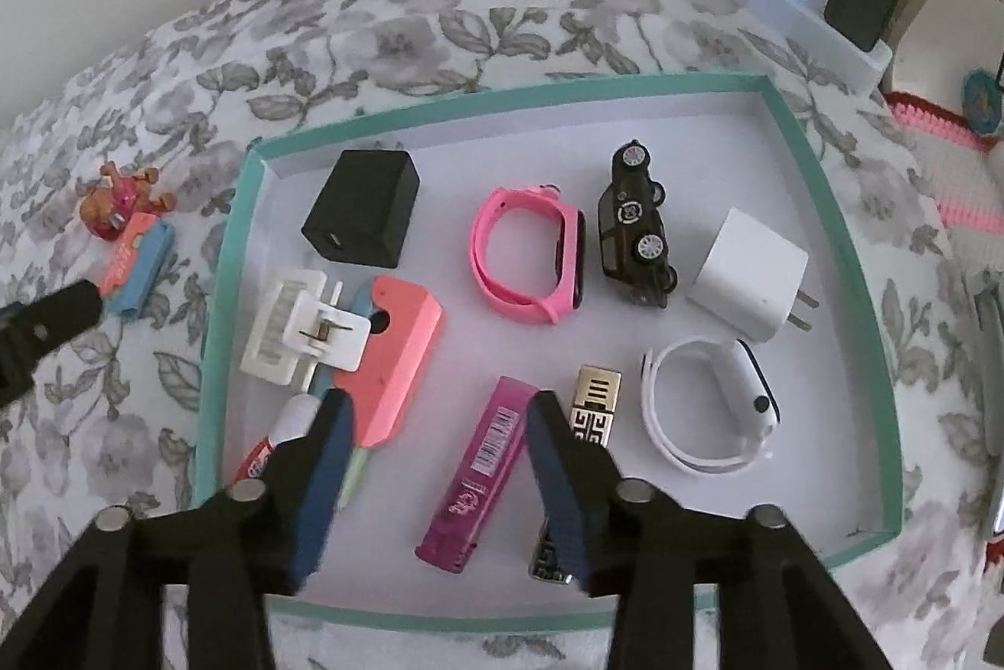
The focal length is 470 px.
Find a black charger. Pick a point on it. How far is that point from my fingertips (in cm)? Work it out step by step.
Where the fingertips would meet: pixel (439, 407), depth ≈ 12.9 cm
Black charger: pixel (363, 210), depth ≈ 20.8 cm
Ahead = object depth - fingertip depth = 20.8 - 12.9 = 7.9 cm
Right of the fingertips ≈ -3.3 cm
Down from the fingertips ≈ -6.6 cm
Total distance = sqrt(ahead^2 + right^2 + down^2) = sqrt(7.9^2 + (-3.3)^2 + (-6.6)^2) = 10.8 cm
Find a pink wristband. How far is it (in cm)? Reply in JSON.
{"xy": [529, 254], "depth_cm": 20.9}
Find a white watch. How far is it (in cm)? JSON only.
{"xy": [709, 403], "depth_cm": 16.2}
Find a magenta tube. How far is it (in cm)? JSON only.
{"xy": [480, 472], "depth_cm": 16.5}
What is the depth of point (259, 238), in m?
0.245
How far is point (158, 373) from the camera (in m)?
0.238
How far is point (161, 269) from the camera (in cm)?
27.0
